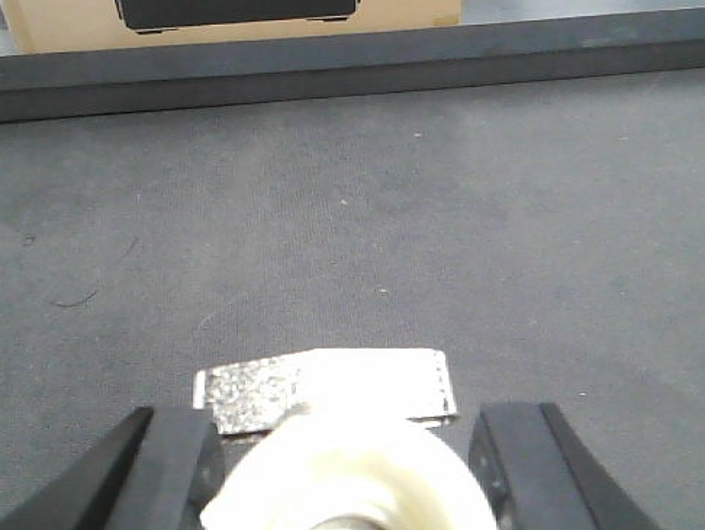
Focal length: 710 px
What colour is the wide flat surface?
Dark grey.
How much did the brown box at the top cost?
Can't tell from the photo.
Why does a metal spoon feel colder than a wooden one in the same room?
Metal carries heat away from your hand faster than wood does.
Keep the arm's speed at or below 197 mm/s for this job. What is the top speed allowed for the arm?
The arm's top speed is 197 mm/s.
Find which of the conveyor located at (466, 222) and the spot at pixel (195, 517) lies farther from the camera. Tell me briefly.
The conveyor located at (466, 222).
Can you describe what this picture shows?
A gripper with two dark fingers and a rounded pale part between them is over a dark grey surface, with a shiny pale strip just ahead and part of a brown box beyond a dark rail.
